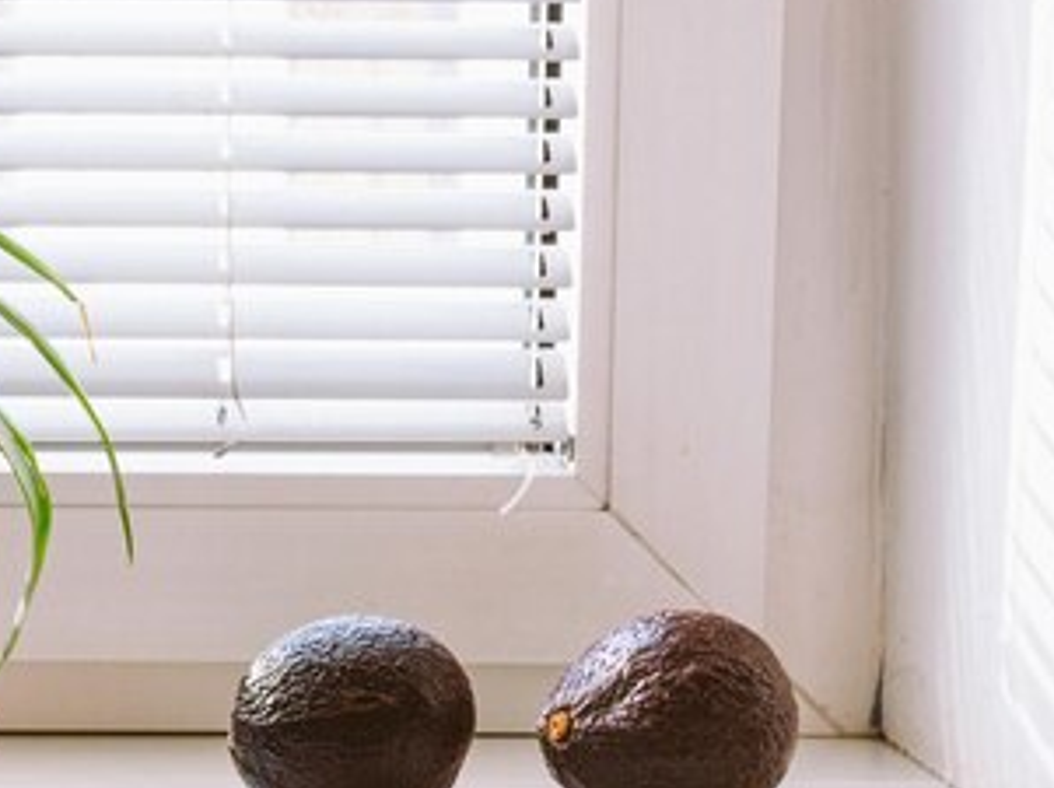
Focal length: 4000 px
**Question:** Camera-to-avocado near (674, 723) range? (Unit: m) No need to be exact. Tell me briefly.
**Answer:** The avocado near (674, 723) sits about 1.4 metres away.

